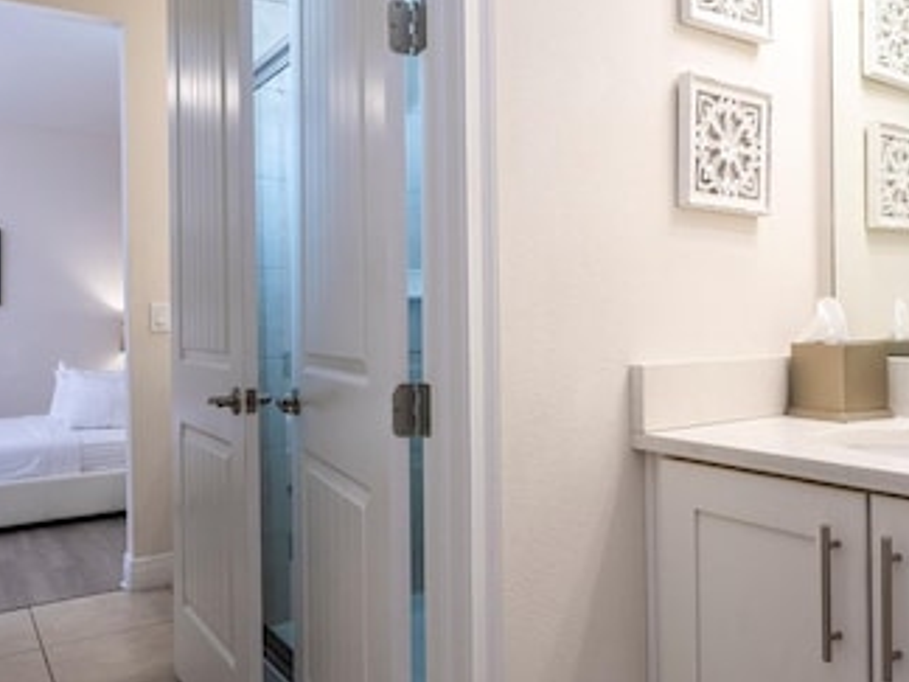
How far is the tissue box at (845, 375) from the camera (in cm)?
153.7
